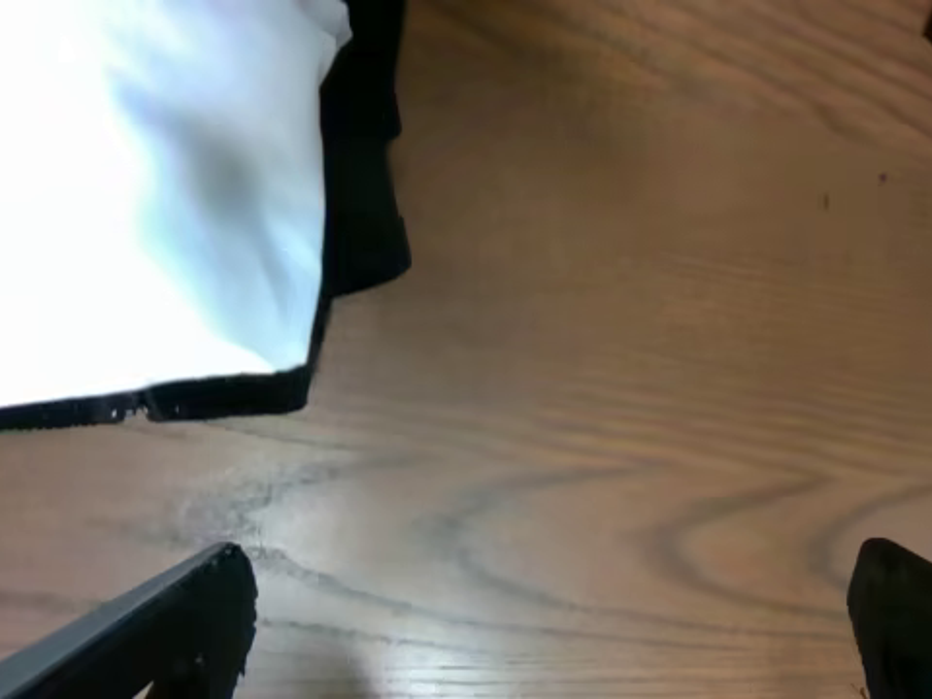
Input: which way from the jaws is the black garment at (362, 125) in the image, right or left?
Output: left
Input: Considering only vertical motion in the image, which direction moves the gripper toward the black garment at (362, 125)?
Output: up
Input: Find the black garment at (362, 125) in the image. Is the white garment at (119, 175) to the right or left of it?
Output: left
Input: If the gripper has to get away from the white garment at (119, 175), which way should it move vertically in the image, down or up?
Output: down
